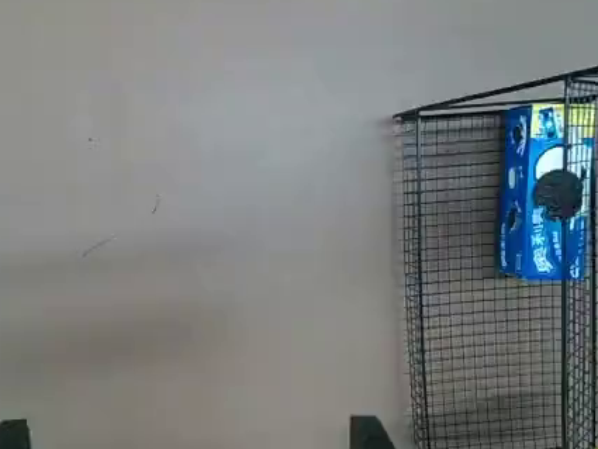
How far from the camera would you say the box located at 543,193 is? Reply in plain English.
From the viewpoint of this photo, the box located at 543,193 is 20.8 inches away.

What is the longest measurement of the box located at 543,193? Reply in plain English.
The object referred to as the box located at 543,193 is roughly 6.7 inches long.

